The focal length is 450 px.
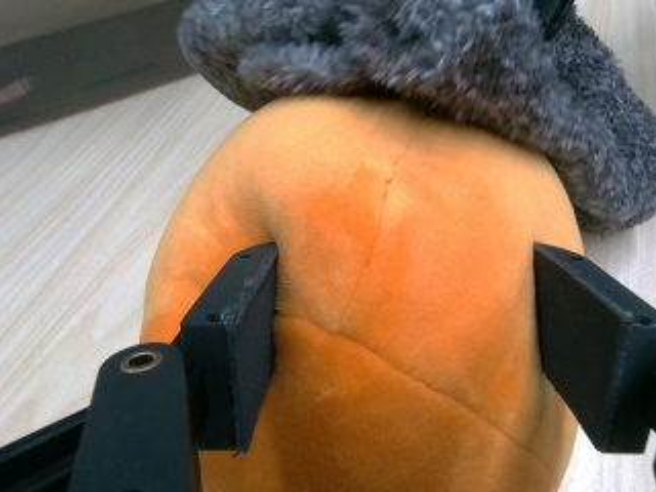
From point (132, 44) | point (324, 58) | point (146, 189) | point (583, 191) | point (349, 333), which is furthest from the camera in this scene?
point (132, 44)

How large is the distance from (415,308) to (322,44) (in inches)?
2.86

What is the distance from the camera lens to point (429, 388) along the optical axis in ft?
0.256

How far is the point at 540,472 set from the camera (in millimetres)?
82

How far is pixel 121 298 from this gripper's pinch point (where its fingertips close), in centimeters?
14.0

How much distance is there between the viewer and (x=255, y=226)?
0.093 m

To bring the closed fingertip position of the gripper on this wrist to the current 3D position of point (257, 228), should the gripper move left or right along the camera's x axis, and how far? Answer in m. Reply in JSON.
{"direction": "left", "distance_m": 0.033}

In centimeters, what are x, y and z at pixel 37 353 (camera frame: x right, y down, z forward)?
(-11.7, 4.4, 18.9)

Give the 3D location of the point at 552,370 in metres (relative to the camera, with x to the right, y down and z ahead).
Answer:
(0.044, 0.024, 0.083)

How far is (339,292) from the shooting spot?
8.1 centimetres

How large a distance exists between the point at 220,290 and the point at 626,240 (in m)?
0.186

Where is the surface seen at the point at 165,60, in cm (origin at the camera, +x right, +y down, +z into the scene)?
(-10.3, -11.8, 29.1)

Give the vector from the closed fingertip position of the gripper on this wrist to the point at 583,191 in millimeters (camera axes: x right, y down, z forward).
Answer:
(64, -25, 25)

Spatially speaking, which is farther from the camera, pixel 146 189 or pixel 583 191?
pixel 146 189

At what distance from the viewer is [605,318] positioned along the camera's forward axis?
0.067 metres

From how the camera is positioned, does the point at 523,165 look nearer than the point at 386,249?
No

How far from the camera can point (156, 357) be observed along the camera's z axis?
0.218 ft

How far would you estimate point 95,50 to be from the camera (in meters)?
0.269

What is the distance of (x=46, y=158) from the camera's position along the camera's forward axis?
267 millimetres

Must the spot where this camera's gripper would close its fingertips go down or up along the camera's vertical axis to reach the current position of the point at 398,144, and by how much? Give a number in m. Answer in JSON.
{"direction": "up", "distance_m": 0.031}

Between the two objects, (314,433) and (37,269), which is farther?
(37,269)

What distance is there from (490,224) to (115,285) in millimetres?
172

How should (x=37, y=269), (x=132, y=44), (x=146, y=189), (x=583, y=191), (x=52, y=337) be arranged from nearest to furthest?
1. (x=583, y=191)
2. (x=52, y=337)
3. (x=37, y=269)
4. (x=146, y=189)
5. (x=132, y=44)

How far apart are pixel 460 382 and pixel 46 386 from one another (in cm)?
16.9

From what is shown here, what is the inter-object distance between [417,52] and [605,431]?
0.275ft

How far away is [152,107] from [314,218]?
0.242 metres

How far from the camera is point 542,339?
0.284ft
